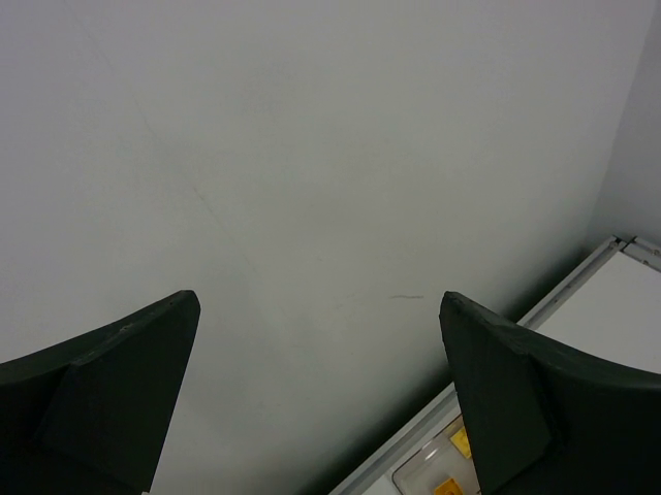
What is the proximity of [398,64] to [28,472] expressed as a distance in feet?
1.05

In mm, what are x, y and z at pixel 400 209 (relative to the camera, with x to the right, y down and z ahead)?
(69, -45, 419)

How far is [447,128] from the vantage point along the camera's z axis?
0.39 m

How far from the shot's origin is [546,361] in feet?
0.26

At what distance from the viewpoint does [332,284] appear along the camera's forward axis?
420mm

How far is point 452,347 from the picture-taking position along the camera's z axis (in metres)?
0.13

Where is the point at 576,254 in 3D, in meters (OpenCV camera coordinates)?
(0.499, 0.003, 0.820)

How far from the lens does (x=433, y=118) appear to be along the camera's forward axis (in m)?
0.37

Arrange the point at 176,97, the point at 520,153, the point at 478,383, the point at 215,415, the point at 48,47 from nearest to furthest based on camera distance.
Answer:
the point at 478,383
the point at 48,47
the point at 176,97
the point at 215,415
the point at 520,153

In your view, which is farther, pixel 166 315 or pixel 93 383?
pixel 166 315

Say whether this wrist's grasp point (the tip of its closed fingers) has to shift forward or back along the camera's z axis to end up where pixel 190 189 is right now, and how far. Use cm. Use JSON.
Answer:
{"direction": "forward", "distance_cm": 11.9}

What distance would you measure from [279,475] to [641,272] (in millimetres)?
647

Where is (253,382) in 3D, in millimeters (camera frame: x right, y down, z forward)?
(-86, 139, 435)

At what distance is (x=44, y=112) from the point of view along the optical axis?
0.20m

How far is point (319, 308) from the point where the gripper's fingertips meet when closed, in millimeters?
286

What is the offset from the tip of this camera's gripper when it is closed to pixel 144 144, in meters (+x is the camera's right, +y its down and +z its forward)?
(-0.105, -0.080, 0.086)

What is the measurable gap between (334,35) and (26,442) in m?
0.27

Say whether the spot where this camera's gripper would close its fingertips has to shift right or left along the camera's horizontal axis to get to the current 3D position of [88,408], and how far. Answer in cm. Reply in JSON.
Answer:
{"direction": "left", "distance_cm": 4.6}

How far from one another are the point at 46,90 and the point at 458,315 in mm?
216

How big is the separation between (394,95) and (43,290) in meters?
0.28

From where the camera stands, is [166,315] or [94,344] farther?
[166,315]

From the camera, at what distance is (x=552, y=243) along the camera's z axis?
0.71 m

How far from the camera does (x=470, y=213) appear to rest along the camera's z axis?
504 millimetres

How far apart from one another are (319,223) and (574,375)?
0.30m

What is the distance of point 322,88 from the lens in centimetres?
28.4

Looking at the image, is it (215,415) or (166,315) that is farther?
(215,415)

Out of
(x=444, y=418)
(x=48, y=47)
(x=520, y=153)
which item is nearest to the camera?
(x=48, y=47)
